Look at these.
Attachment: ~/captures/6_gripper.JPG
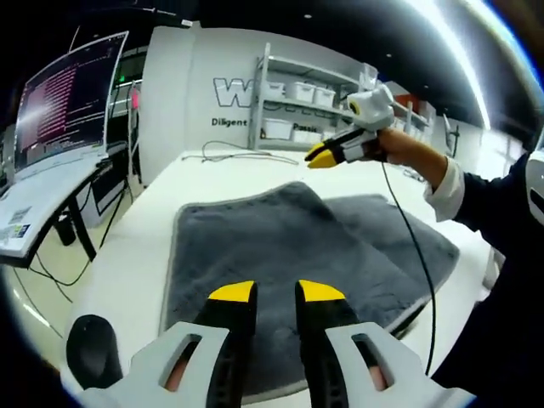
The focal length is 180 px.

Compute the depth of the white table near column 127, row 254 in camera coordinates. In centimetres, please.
19.3

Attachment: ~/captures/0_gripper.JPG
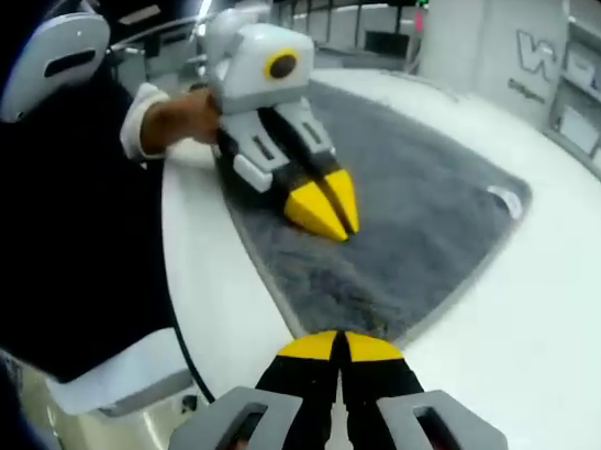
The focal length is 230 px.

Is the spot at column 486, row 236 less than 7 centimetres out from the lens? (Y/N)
N

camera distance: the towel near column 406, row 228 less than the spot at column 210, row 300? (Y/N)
N

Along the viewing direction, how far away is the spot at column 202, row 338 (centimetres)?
11.9

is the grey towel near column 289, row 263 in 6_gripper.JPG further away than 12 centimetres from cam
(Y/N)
Y

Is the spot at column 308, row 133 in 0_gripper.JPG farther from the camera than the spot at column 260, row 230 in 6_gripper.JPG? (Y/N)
N

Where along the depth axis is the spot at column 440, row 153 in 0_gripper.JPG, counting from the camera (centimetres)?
27.0

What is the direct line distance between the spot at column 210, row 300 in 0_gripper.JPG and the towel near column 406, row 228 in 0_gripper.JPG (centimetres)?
15.4

